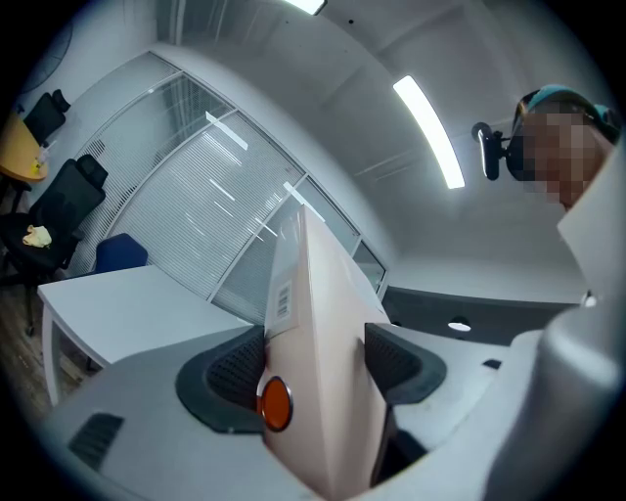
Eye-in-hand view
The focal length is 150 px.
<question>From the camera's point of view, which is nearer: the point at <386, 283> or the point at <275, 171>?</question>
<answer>point at <275, 171></answer>
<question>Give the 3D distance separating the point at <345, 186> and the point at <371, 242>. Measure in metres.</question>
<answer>0.90</answer>
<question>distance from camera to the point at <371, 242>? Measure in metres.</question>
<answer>2.13</answer>
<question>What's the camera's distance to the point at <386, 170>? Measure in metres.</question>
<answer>2.01</answer>
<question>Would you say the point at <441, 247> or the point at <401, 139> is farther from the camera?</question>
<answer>point at <441, 247></answer>
